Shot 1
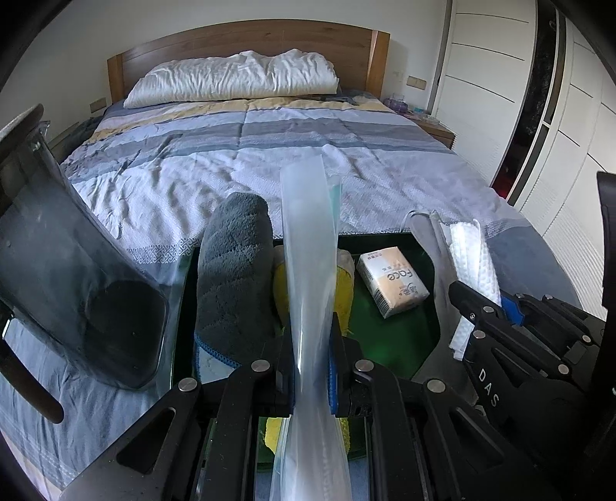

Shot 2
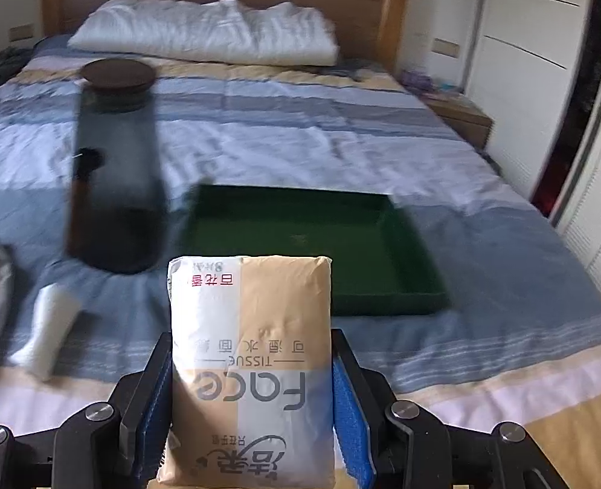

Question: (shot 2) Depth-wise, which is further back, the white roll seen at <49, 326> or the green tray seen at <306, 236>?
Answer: The green tray is the more distant one.

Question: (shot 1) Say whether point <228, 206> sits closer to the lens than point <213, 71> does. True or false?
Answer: True

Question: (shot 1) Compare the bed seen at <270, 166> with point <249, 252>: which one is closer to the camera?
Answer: It looks like point <249, 252> is nearer.

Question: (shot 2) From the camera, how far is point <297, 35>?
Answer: The camera is 139.3 cm from point <297, 35>.

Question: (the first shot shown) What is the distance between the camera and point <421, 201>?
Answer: It's 39.7 cm away.

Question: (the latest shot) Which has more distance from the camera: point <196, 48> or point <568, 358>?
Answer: Looks like point <196, 48>.

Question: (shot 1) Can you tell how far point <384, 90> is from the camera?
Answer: Somewhere near 134.7 cm.

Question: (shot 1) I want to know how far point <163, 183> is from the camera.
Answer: Roughly 37.9 cm from the viewpoint.

